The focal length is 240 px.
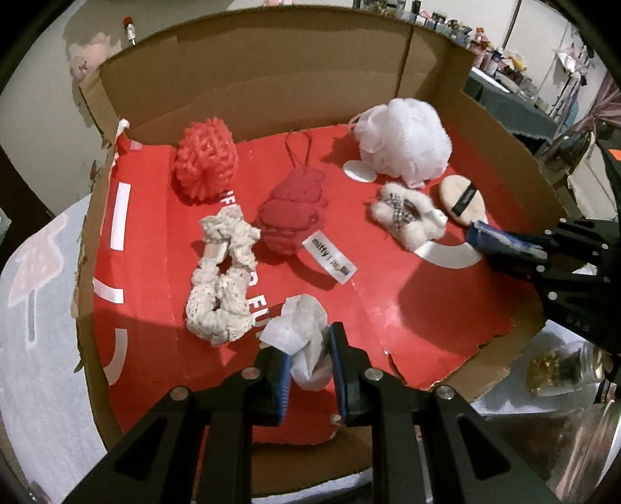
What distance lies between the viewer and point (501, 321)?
0.459 feet

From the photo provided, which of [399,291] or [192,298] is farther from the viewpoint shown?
[399,291]

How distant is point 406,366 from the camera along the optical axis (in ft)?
0.420

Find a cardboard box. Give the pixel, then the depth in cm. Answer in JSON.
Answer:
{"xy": [272, 74], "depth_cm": 15.2}

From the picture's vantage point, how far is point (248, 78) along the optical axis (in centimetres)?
14.9

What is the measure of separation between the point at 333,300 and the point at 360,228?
5.9 centimetres

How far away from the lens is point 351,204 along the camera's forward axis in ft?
0.590

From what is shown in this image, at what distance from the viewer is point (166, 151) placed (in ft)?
0.546

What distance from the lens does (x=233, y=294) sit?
0.385 feet

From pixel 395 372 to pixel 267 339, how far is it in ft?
0.257

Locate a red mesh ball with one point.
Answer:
(206,163)

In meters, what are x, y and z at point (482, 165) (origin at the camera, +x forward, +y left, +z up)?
(0.199, -0.194, 0.117)

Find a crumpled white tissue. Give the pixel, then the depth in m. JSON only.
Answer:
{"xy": [299, 330], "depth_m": 0.110}

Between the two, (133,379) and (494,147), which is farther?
(494,147)

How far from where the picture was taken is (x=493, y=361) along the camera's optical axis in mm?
106

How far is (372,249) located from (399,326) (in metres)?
0.056

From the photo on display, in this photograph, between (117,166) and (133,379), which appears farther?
(117,166)

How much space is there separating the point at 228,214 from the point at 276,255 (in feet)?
0.142

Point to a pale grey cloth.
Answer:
(35, 310)

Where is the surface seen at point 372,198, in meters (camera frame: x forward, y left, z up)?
(0.184, -0.050, 0.058)

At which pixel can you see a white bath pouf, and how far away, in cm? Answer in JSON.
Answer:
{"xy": [404, 140], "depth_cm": 15.3}

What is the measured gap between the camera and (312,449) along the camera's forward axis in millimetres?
95

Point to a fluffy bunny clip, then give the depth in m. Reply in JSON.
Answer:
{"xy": [404, 217], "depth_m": 0.159}
